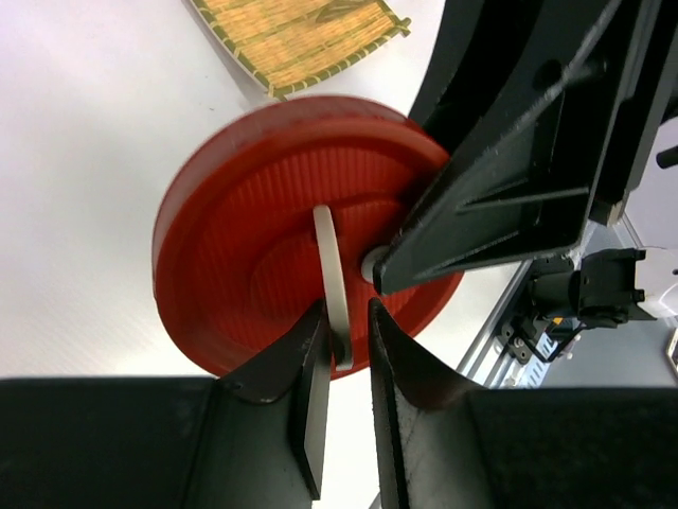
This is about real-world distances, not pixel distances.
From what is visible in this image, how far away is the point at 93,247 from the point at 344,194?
0.836 ft

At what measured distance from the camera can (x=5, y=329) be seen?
273mm

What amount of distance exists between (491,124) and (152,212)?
284 mm

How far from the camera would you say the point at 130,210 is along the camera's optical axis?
1.054 feet

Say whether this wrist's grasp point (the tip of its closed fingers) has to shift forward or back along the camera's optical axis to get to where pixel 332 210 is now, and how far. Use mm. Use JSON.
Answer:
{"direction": "back", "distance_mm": 18}

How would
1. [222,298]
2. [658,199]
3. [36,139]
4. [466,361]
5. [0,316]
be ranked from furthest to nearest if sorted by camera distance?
[658,199], [466,361], [36,139], [0,316], [222,298]

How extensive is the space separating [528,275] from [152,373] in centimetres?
48.4

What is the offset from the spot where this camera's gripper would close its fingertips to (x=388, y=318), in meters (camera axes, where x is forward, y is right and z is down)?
(-0.030, 0.012, -0.001)

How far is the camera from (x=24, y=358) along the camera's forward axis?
10.88 inches

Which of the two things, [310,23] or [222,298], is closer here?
[222,298]

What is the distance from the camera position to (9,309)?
27.5cm

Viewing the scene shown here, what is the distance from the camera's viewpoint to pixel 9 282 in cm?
27.6

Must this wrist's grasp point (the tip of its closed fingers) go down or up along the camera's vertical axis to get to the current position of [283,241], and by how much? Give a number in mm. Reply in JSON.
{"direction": "up", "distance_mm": 24}

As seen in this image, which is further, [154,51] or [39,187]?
[154,51]

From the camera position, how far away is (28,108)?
0.959 feet

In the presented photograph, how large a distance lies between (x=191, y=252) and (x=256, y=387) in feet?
0.208

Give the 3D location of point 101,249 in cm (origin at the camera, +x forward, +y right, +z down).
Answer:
(30.7, -18.2, -0.4)

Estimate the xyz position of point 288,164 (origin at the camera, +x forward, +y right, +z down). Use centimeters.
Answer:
(11.7, -1.6, -2.5)

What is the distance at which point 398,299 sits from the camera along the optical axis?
0.167 metres

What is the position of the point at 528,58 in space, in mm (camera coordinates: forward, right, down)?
(122, 55, -58)

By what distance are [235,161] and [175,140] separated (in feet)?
0.891

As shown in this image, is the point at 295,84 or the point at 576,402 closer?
the point at 576,402

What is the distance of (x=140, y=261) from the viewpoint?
32.0cm

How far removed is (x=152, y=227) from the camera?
1.076ft

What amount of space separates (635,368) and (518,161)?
2.519 ft

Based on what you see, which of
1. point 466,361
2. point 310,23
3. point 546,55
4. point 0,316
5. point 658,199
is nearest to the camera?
point 546,55

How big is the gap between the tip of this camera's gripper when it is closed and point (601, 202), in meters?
0.101
